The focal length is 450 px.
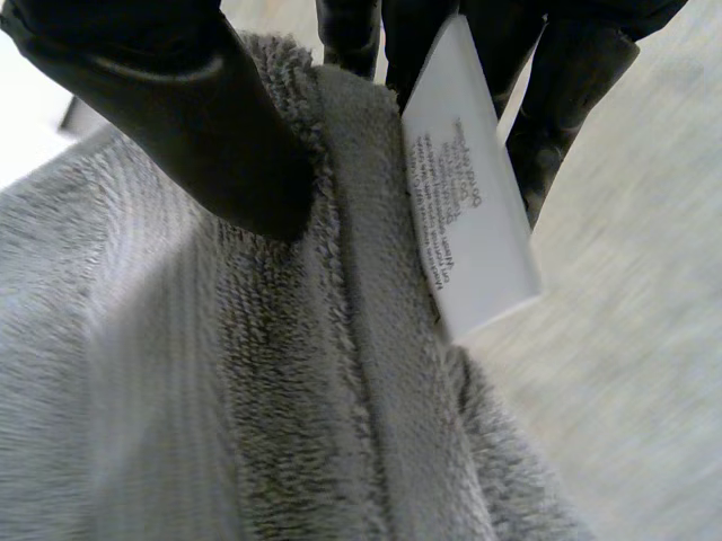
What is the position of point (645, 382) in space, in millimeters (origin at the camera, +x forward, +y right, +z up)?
(511, 335, -135)

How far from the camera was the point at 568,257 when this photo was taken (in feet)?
1.78

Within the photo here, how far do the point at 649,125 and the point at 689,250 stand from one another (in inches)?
5.92

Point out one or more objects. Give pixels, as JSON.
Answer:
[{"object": "white care label", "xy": [468, 192]}]

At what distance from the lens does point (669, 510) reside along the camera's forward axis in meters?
0.50

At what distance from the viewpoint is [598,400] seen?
0.53 m

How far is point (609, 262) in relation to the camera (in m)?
0.52

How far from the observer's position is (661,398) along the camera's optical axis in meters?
0.51

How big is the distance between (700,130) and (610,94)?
10.2 cm

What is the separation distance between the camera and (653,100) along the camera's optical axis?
0.51 metres

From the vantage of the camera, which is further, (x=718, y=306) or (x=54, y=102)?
(x=54, y=102)

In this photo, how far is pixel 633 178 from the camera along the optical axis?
51.5 cm

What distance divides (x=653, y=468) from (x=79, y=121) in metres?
1.10

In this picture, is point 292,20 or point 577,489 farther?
point 292,20

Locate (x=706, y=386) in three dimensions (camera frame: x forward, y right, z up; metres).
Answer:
(0.489, 0.389, -0.133)

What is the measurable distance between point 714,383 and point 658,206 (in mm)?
205

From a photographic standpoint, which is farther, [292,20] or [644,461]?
[292,20]

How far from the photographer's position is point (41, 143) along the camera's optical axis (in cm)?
78.6
